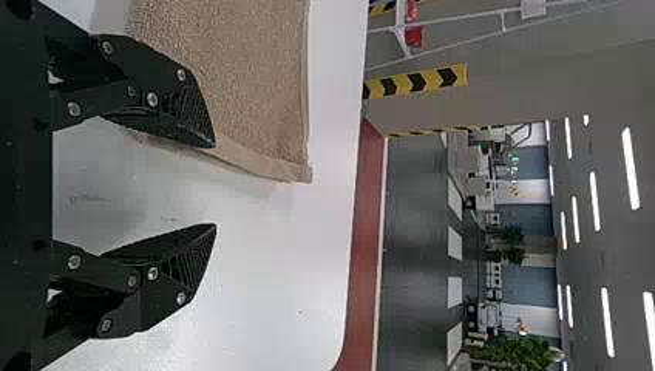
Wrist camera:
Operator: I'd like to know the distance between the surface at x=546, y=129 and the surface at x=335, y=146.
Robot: 14.647 m
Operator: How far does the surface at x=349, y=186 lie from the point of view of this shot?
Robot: 0.443 m
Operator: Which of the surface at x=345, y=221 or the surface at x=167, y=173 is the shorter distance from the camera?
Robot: the surface at x=167, y=173
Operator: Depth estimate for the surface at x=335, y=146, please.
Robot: 0.410 m
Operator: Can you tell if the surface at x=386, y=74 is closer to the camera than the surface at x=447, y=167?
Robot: yes
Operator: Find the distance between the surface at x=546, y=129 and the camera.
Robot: 12.502 m
